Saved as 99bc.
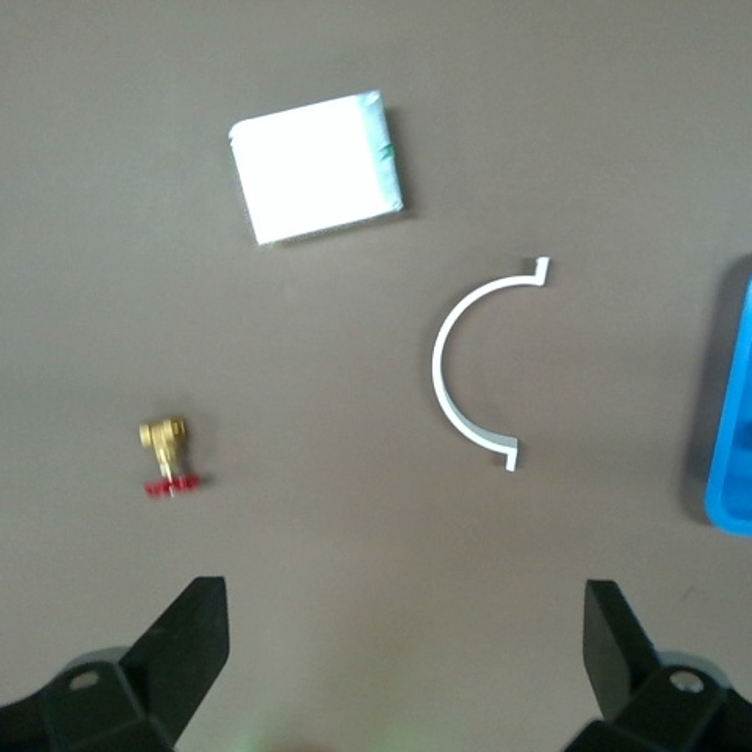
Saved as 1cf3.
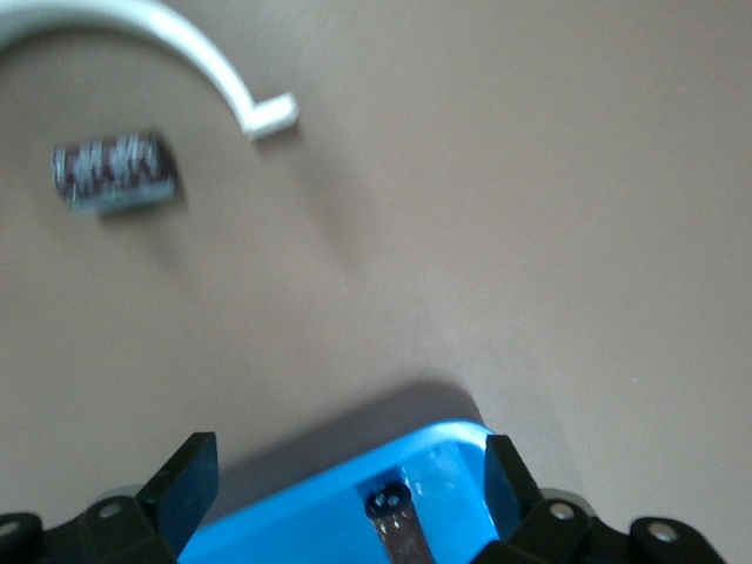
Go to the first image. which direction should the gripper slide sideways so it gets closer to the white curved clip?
right
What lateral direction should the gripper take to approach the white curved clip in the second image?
left
